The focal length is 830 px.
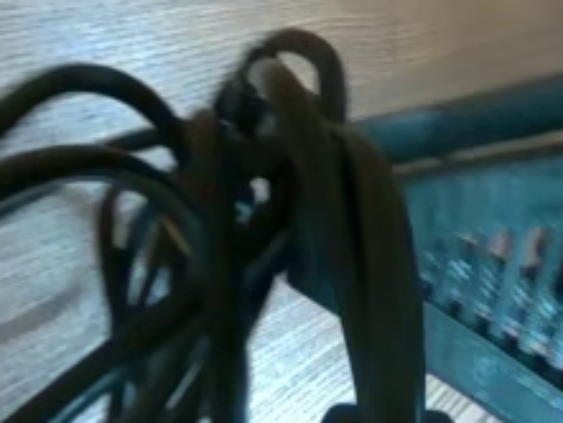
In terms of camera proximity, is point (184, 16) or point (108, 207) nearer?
point (108, 207)

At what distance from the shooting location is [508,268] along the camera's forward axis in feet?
0.384

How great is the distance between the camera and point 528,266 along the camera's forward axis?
11.6 centimetres

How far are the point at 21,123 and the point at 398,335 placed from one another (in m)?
0.212

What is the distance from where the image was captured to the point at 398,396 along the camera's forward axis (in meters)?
0.080

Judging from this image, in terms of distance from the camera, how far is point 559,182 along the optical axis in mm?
111

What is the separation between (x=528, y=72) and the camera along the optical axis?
0.554 m

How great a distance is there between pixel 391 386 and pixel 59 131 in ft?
0.726

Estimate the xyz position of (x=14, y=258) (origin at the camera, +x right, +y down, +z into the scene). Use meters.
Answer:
(-0.082, 0.014, 0.273)

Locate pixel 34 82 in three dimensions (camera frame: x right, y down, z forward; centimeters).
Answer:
(-7.7, -4.1, 27.2)

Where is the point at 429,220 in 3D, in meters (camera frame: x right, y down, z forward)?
(0.021, 0.001, 0.118)

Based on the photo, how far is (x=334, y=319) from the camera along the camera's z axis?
1.327ft

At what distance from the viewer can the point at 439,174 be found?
116 mm

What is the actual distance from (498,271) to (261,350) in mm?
256

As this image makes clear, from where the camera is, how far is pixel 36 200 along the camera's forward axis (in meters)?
0.275

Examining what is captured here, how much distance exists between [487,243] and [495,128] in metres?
0.046

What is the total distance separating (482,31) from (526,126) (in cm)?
36.3

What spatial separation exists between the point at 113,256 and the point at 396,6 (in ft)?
0.693

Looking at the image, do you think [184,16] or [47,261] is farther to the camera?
[184,16]

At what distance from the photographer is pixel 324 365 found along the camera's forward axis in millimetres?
402
